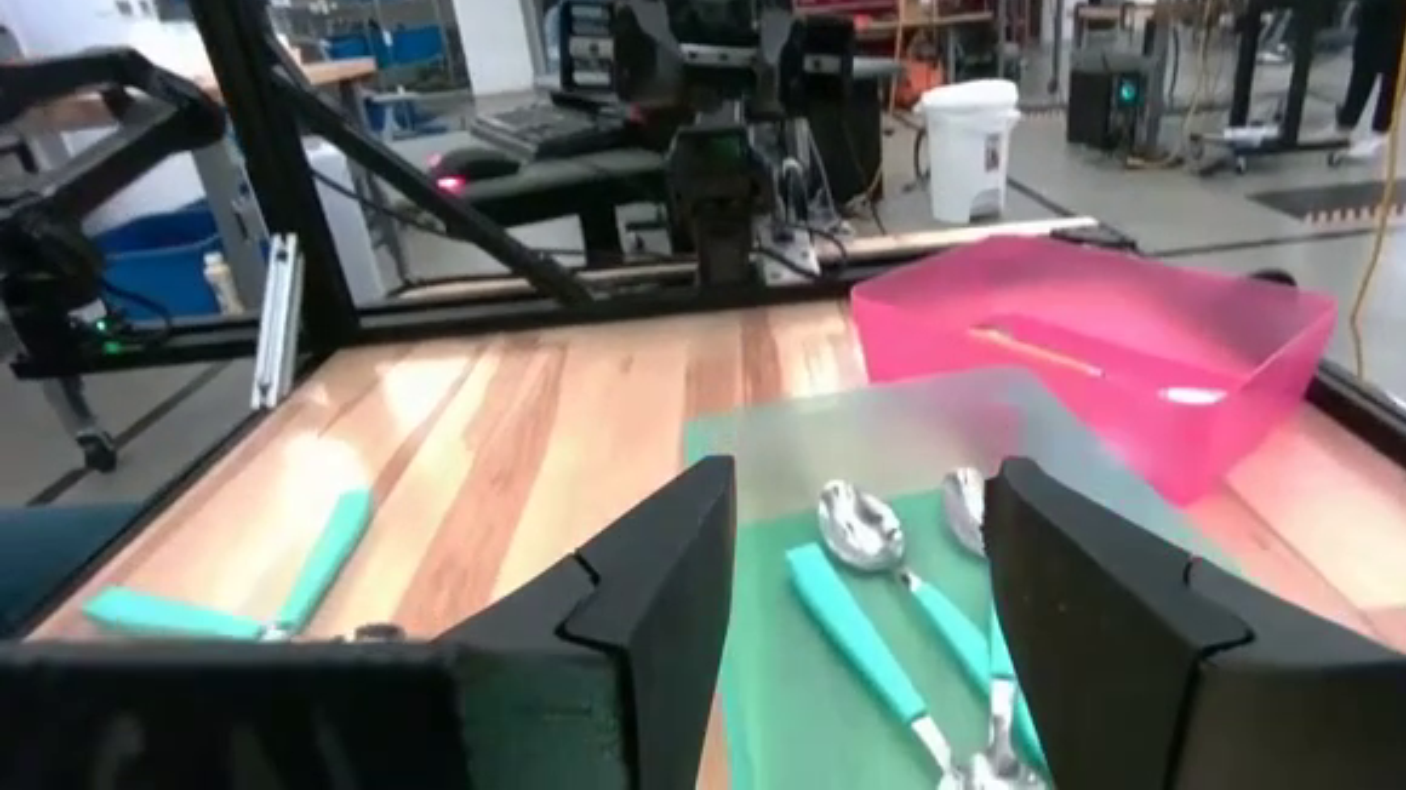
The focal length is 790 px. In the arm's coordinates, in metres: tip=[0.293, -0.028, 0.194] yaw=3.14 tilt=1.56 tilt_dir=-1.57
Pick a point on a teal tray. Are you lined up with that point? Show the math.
Teal tray: at (789, 696)
Going straight down, the gripper lands: below the image
Offset right in the image ≈ -0.025 m
Offset up in the image ≈ 0.155 m
Image right, in the arm's axes = (cos(yaw), sin(yaw)) = (cos(3.14), sin(3.14)) = (-1.000, 0.002)
Image up, in the arm's axes = (-sin(yaw), cos(yaw)) = (-0.002, -1.000)
Move = offset right × image right + offset up × image up = -0.025 × (-1.000, 0.002) + 0.155 × (-0.002, -1.000) = (0.025, -0.155) m
New position = tip + move = (0.293, -0.028) + (0.025, -0.155) = (0.318, -0.183) m
Length of the move = √(0.025² + (-0.155)²) = 0.157 m
Lined up (within 0.02 m)? 0.157 ≥ 0.02, so no
